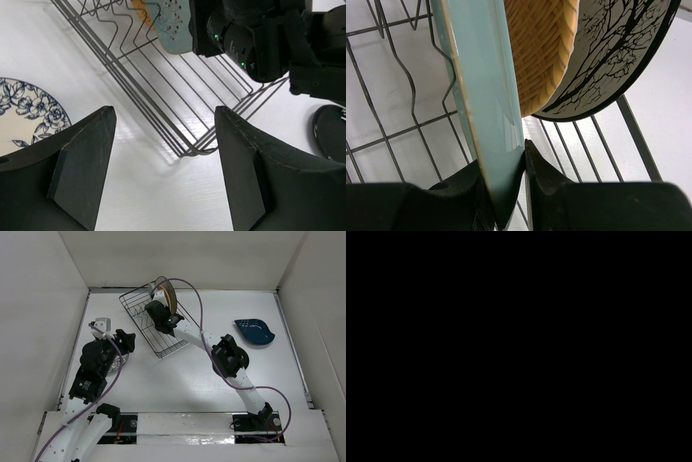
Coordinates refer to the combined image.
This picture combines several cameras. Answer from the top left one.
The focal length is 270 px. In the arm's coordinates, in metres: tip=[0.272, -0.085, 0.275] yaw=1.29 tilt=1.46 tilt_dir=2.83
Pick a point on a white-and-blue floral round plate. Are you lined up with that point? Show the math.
White-and-blue floral round plate: pixel (3, 118)
Going straight down, the gripper lands at: (112, 191)
Offset right in the image ≈ -0.159 m
Offset up in the image ≈ 0.083 m
Image right, in the arm's axes = (cos(yaw), sin(yaw)) = (cos(1.29), sin(1.29)) = (0.277, 0.961)
Image up, in the arm's axes = (-sin(yaw), cos(yaw)) = (-0.961, 0.277)
Move = offset right × image right + offset up × image up = -0.159 × (0.277, 0.961) + 0.083 × (-0.961, 0.277) = (-0.124, -0.130) m
Goal = tip + move = (0.272, -0.085) + (-0.124, -0.130) = (0.148, -0.215) m
Length of the move = √((-0.124)² + (-0.130)²) = 0.180 m
Lined up (within 0.02 m)? 0.180 ≥ 0.02, so no
